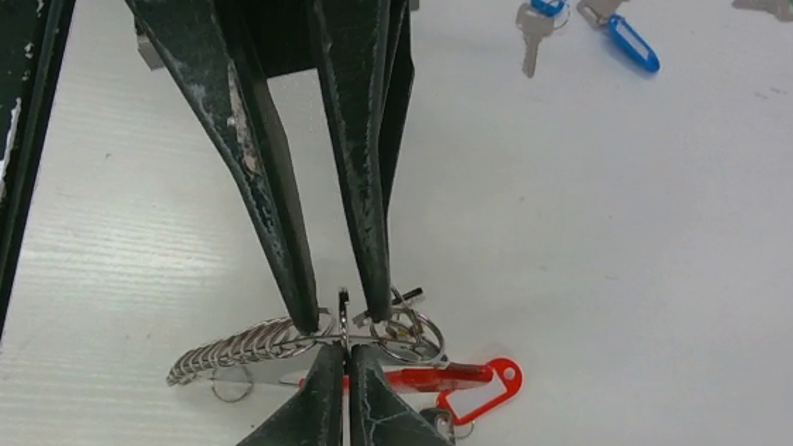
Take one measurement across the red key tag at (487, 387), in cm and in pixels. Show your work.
Physical size ≈ 4.5 cm
Edges: (450, 412), (518, 368)
Size in the image = √((518 - 450)² + (412 - 368)²) = 81 px
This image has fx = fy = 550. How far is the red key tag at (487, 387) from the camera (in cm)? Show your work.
Depth = focal length · physical size / size in the image = 550 · 4.5 / 81 = 30.6 cm
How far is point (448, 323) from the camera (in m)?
0.30
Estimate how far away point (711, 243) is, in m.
0.34
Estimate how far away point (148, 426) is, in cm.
26.6
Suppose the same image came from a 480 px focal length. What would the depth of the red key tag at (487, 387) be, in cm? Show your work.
Depth = focal length · physical size / size in the image = 480 · 4.5 / 81 = 26.7 cm
